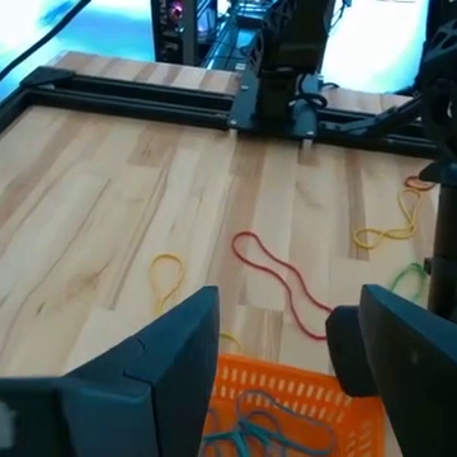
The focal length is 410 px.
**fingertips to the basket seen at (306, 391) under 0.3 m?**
Yes.

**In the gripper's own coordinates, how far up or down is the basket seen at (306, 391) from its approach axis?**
0.156 m down.

